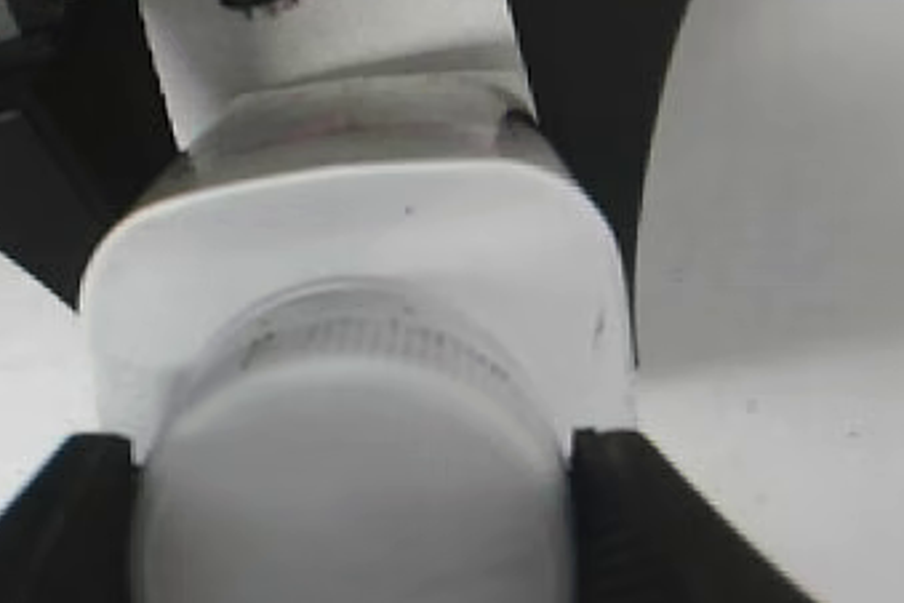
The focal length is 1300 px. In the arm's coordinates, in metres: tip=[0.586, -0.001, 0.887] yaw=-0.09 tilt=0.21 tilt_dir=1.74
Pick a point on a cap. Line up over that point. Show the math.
Cap: at (350, 561)
Spot straight below the gripper: (356, 532)
Offset right in the image ≈ 0.000 m
Offset up in the image ≈ 0.004 m
Image right, in the arm's axes = (cos(yaw), sin(yaw)) = (cos(-0.09), sin(-0.09)) = (0.996, -0.090)
Image up, in the arm's axes = (-sin(yaw), cos(yaw)) = (0.090, 0.996)
Move = offset right × image right + offset up × image up = 0.000 × (0.996, -0.090) + 0.004 × (0.090, 0.996) = (0.000, 0.004) m
New position = tip + move = (0.586, -0.001) + (0.000, 0.004) = (0.586, 0.003) m
Distance to move = √(0.000² + 0.004²) = 0.004 m
Lined up before moving (within 0.02 m)? 0.004 < 0.02, so yes
